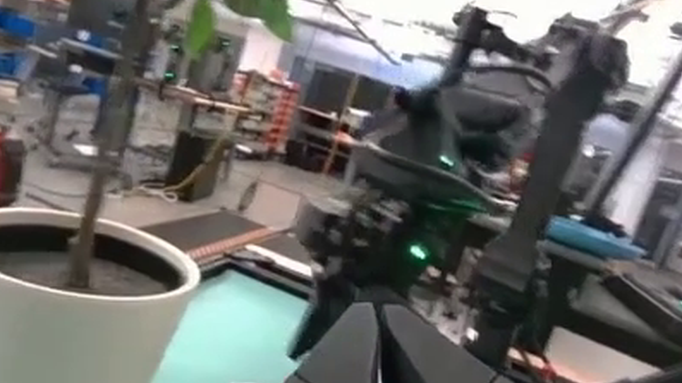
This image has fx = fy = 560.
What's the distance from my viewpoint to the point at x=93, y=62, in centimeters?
553.7 cm.
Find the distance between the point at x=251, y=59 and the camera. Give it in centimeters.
577.2 cm.
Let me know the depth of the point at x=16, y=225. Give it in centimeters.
36.2 cm.
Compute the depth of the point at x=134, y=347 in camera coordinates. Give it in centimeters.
30.9 cm.
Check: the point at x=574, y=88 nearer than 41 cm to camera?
No.
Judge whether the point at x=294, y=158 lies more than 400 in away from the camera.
No.
